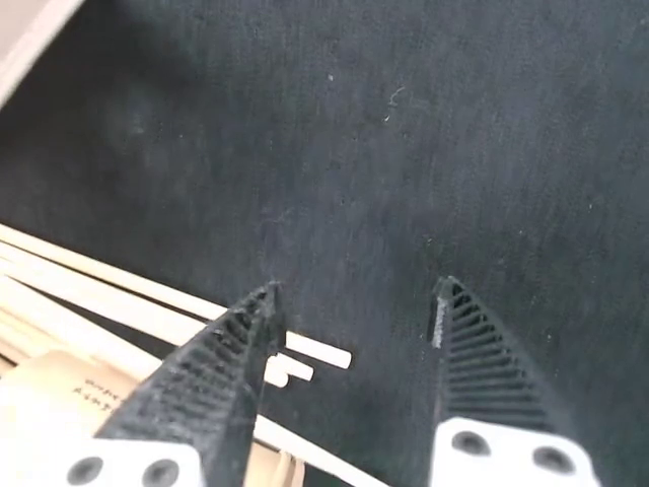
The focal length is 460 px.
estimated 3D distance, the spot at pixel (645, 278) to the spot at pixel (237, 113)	17.5 cm
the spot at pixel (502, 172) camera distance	18.5 cm
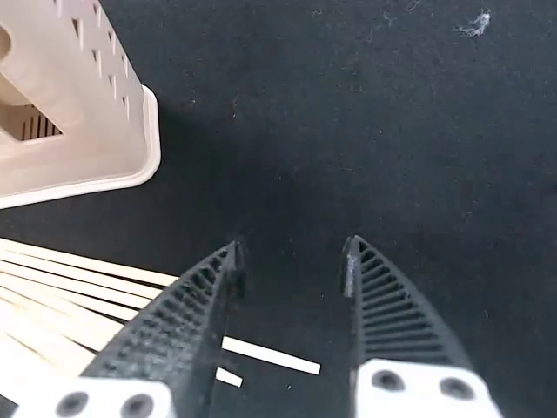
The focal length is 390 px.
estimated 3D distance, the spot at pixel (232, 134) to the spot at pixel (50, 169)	10.0 cm
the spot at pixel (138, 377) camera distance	8.2 cm
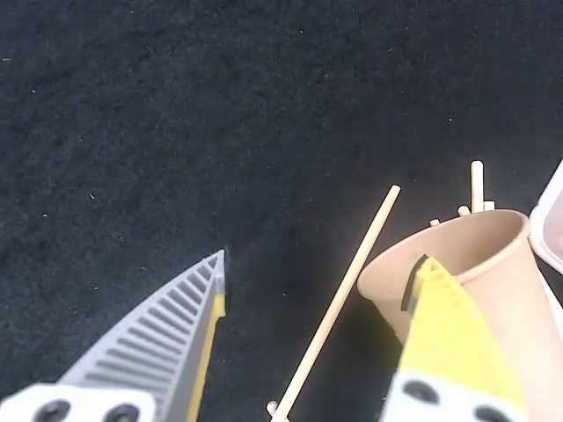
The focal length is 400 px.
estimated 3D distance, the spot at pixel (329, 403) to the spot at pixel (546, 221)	15.7 cm
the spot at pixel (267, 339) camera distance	19.9 cm
